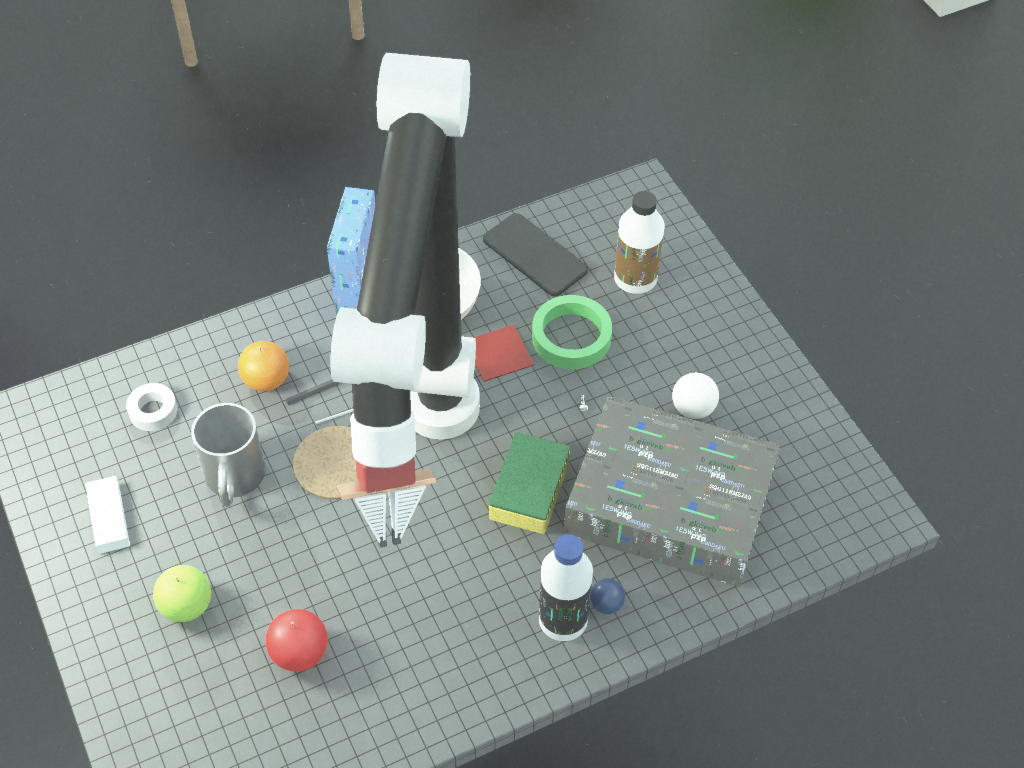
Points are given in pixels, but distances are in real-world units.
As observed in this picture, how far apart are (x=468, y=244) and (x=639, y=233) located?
25.7 cm

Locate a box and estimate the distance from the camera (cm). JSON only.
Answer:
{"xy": [350, 245], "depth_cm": 179.6}

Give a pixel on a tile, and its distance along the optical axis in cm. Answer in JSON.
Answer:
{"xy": [500, 353], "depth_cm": 190.7}

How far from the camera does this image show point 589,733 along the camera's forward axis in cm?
243.8

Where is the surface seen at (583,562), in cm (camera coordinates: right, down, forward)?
(7.5, 18.8, 157.7)

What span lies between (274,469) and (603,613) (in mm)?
436

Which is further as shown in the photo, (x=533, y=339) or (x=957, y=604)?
(x=957, y=604)

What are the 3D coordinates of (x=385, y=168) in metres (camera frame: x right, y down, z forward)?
(-0.119, -0.203, 1.413)

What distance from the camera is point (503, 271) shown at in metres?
1.99

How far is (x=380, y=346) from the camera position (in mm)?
1391

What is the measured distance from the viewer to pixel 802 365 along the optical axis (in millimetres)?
1903

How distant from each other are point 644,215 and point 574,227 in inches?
7.40

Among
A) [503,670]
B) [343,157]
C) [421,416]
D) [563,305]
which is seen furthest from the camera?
[343,157]

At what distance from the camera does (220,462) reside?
1718 millimetres

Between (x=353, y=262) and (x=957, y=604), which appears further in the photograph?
(x=957, y=604)

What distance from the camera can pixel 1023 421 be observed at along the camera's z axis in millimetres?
2807

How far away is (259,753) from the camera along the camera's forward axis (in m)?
1.59

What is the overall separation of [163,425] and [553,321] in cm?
50.9

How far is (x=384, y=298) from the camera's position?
1.40 metres
